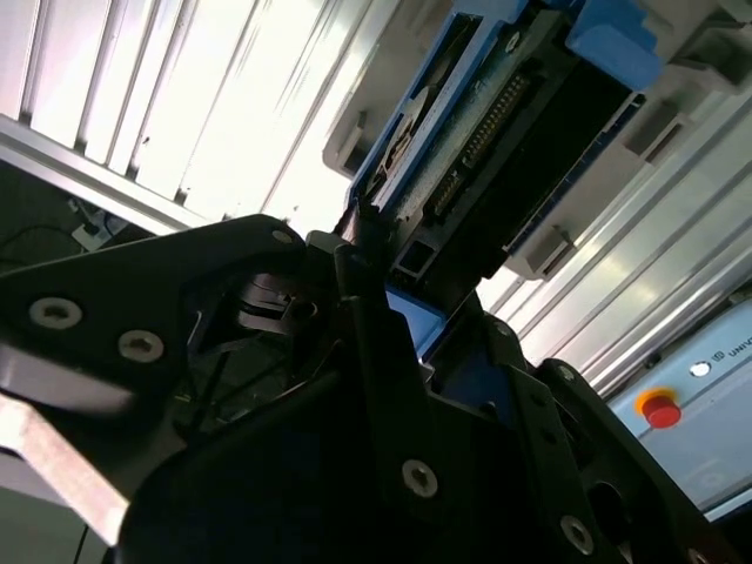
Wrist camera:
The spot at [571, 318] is 0 centimeters above the table.
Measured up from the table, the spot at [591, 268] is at 0 centimeters.
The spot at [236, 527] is 32 centimeters above the table.
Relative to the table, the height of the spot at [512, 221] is 24 centimeters.
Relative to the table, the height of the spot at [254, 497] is 31 centimeters.
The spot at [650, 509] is 29 centimeters above the table.
